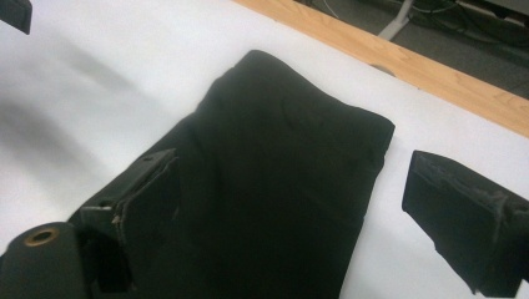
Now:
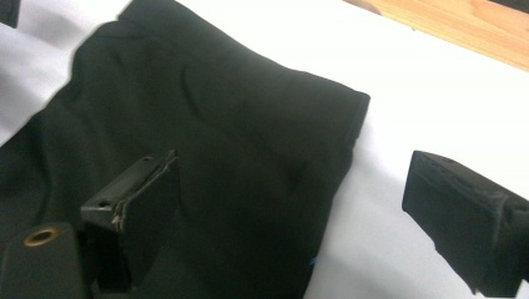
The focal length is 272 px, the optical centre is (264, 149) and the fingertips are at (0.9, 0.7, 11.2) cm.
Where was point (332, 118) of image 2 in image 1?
[375, 137]
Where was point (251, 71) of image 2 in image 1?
[325, 104]
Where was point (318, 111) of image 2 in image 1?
[367, 132]
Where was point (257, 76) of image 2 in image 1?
[332, 109]
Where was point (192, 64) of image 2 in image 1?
[289, 97]
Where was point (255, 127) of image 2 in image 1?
[329, 139]
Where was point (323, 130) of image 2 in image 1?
[370, 143]
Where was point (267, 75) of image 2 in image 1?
[336, 107]
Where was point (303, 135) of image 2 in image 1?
[358, 145]
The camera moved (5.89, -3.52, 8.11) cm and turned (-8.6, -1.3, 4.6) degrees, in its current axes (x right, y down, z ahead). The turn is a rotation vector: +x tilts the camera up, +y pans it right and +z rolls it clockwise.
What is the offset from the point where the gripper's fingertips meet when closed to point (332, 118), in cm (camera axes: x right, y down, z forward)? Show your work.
Same point in image 1: (375, 137)
Lens distortion: small
With the camera's turn undone = (375, 137) rotated by (8.6, 1.3, -4.6) degrees = (382, 86)
Parallax in x = 382 - 332 = 50 px
Pixels from centre = 382 - 264 = 118 px
Depth = (focal length · move right - pixels from centre · move ahead) / parallax = (272 · 5.89 - 118 · 8.11) / 50 = (1602.08 - 956.98) / 50 = 645.1 / 50 = 12.9 cm
Right of the camera = (x - centre x) · depth / focal length = (332 - 264) · 12.9 / 272 = 3.2 cm
Down from the camera = (y - centre y) · depth / focal length = (118 - 149) · 12.9 / 272 = -1.5 cm
Offset = (right, down, depth) - fingertips = (3.2, -1.5, 12.9) - (0.9, 0.7, 11.2) = (2.3, -2.2, 1.7) cm
Is that point where the fingertips would close? no
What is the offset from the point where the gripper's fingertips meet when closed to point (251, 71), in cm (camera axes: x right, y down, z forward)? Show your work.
Same point in image 1: (325, 104)
Lens distortion: small
With the camera's turn undone = (325, 104) rotated by (8.6, 1.3, -4.6) degrees = (328, 55)
Parallax in x = 328 - 251 = 77 px
Pixels from centre = 328 - 264 = 64 px
Depth = (focal length · move right - pixels from centre · move ahead) / parallax = (272 · 5.89 - 64 · 8.11) / 77 = (1602.08 - 519.04) / 77 = 1083.04 / 77 = 14.1 cm
Right of the camera = (x - centre x) · depth / focal length = (251 - 264) · 14.1 / 272 = -0.7 cm
Down from the camera = (y - centre y) · depth / focal length = (71 - 149) · 14.1 / 272 = -4.0 cm
Offset = (right, down, depth) - fingertips = (-0.7, -4.0, 14.1) - (0.9, 0.7, 11.2) = (-1.6, -4.7, 2.9) cm
Is that point where the fingertips would close? no
